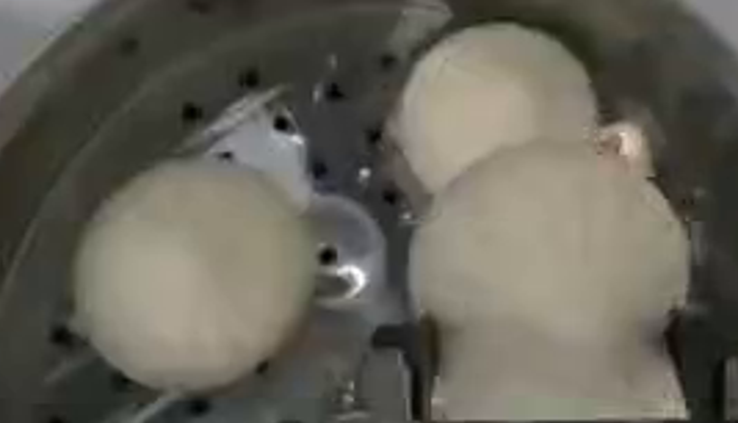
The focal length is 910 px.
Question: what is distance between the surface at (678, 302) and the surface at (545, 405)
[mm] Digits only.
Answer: 41

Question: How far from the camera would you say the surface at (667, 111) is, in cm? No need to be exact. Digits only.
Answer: 33

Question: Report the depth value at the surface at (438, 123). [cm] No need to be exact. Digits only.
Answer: 31

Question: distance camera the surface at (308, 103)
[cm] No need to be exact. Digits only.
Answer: 35

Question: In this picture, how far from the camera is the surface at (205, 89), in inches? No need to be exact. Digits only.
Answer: 14

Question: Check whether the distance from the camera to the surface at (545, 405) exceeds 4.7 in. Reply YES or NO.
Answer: YES

